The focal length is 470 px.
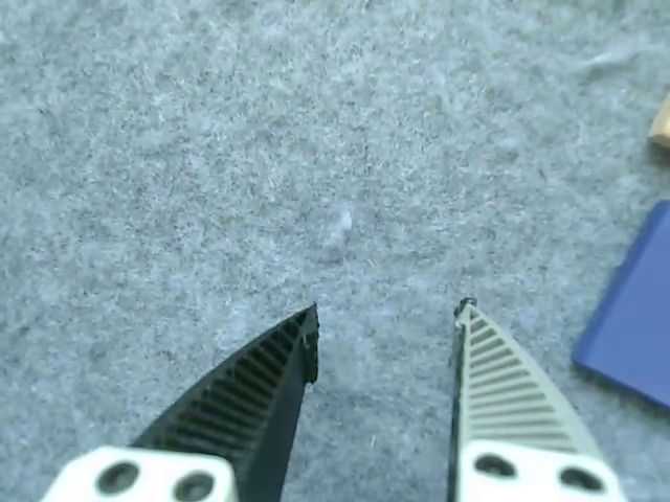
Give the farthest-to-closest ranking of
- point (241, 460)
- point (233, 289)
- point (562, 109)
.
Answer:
point (233, 289)
point (562, 109)
point (241, 460)

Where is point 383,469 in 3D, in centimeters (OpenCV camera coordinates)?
(1.5, 6.5, 14.1)

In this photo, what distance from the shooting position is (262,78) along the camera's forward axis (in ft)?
0.460

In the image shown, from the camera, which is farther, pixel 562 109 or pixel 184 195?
pixel 184 195

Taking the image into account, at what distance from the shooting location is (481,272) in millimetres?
132

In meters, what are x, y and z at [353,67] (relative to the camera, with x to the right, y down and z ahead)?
(0.006, -0.053, 0.135)

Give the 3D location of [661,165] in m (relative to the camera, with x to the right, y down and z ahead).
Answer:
(0.085, -0.022, 0.122)

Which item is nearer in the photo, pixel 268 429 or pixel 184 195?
pixel 268 429

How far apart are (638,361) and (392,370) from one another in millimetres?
63

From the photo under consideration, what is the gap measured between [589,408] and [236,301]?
0.345ft

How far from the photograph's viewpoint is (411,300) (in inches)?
5.37

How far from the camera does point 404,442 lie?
0.140m

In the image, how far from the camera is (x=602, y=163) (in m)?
0.125

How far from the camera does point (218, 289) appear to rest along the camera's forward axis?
14.7 cm

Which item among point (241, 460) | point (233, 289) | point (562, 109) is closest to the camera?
point (241, 460)

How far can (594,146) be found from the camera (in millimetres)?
125

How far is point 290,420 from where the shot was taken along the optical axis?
0.109 meters

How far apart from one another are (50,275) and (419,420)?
0.128 meters

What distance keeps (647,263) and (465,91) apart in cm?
6.4

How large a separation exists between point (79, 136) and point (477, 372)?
0.457 ft

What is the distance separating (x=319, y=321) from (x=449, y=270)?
0.041 metres

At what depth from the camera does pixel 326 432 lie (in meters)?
0.144

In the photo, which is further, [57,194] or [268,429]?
[57,194]
